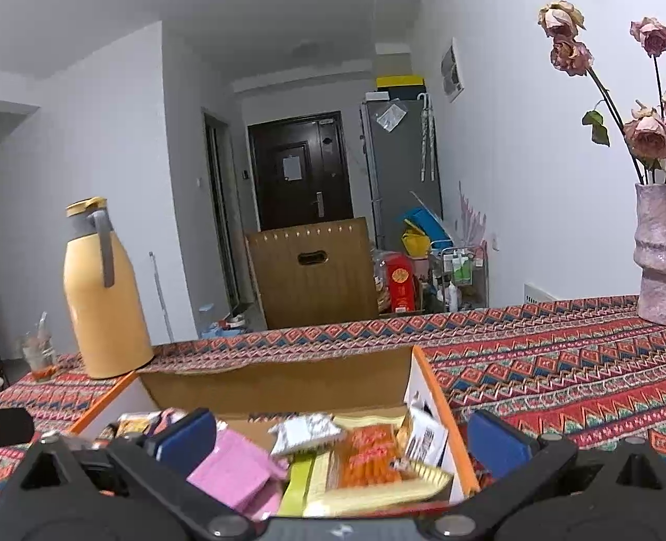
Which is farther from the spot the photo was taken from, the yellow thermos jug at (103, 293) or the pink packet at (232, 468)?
The yellow thermos jug.
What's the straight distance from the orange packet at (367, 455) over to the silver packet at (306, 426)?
0.06m.
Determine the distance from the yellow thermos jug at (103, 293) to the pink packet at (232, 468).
0.47m.
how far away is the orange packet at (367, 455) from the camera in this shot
0.25m.
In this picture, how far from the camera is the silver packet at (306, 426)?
0.30m.
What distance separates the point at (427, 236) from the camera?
2.69m.
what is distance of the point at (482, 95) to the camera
1.69m.
